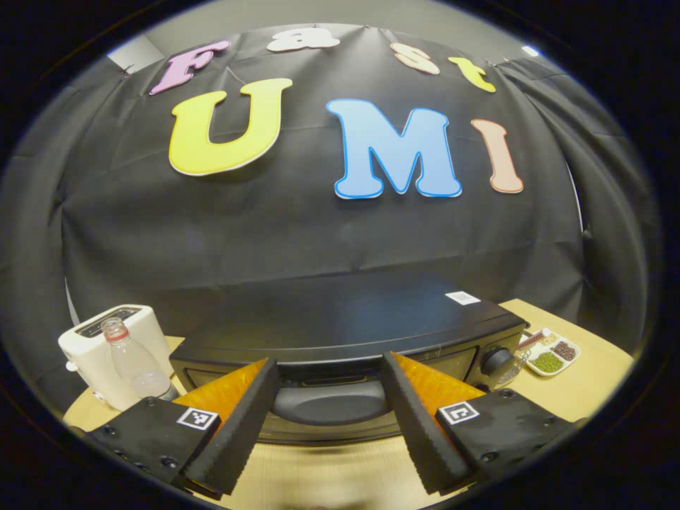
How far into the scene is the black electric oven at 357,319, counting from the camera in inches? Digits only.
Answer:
8.5
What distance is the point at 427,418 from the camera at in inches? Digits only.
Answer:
2.5
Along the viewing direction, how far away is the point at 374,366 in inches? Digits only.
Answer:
5.9
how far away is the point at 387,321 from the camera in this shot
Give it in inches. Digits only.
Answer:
8.1
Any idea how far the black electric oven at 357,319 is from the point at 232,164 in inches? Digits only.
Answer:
18.0
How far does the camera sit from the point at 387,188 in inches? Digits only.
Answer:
20.0
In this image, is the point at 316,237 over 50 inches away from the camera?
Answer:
No
